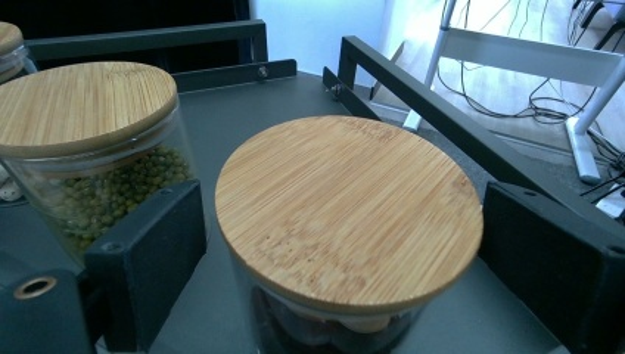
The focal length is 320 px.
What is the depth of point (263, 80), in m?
0.321
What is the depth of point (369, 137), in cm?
8.6
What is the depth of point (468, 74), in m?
2.001
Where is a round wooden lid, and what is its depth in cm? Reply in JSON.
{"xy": [348, 202], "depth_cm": 6.8}
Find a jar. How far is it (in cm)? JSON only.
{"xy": [95, 143], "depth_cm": 10.1}
